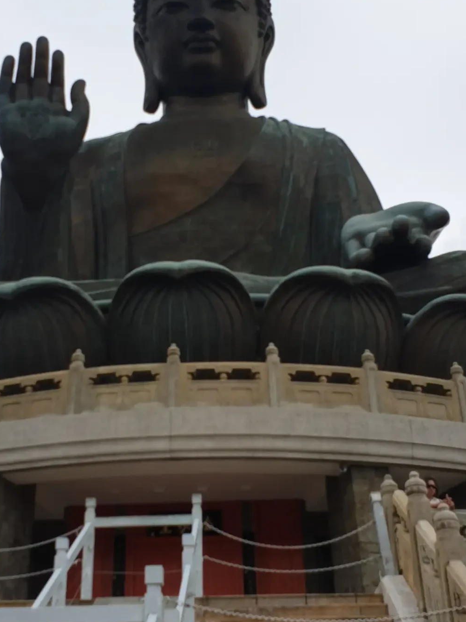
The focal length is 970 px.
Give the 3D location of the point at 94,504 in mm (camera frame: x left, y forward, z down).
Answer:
(1086, 7639, 1513)

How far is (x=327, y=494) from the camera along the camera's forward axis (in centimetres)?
1097

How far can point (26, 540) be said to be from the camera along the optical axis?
10615mm

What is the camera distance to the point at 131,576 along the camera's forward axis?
1060 cm

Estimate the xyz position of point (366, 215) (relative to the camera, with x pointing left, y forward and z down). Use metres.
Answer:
(-1.99, 14.55, -1.42)

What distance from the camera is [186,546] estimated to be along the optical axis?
6239 mm

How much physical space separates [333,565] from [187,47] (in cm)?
991

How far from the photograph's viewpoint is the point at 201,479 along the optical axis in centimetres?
1074

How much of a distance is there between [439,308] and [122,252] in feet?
17.9

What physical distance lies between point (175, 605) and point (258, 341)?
21.6ft

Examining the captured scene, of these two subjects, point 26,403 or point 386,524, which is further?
point 26,403

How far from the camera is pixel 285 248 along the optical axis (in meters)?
15.6

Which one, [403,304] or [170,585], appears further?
[403,304]

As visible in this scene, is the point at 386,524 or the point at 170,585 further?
the point at 170,585

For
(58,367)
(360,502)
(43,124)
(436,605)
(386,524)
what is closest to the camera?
(436,605)

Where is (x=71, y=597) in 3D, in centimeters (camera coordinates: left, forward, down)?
(169, 1024, 299)

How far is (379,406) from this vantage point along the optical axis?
35.0 feet

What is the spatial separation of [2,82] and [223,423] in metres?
7.71

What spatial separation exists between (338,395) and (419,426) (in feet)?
3.03

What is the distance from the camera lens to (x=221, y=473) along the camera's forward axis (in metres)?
10.6

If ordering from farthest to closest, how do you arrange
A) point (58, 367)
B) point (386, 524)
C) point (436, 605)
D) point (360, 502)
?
point (58, 367) → point (360, 502) → point (386, 524) → point (436, 605)

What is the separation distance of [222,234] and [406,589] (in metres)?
9.42

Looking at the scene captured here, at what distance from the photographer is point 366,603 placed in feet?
23.2
